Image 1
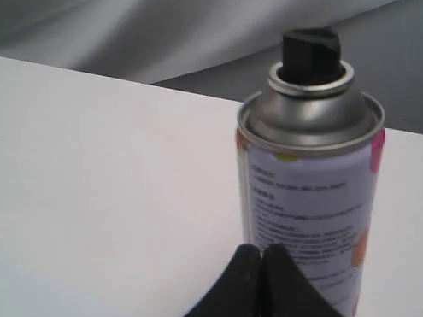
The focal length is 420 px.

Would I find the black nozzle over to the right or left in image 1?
Right.
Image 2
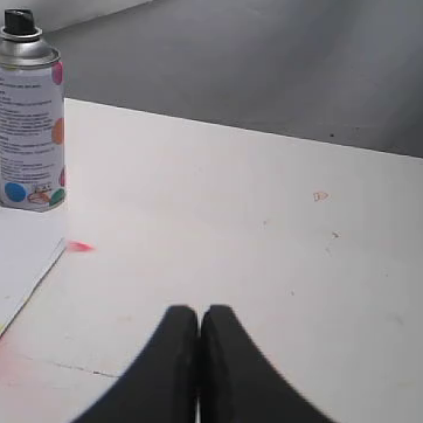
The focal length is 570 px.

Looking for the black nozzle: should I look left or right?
Left.
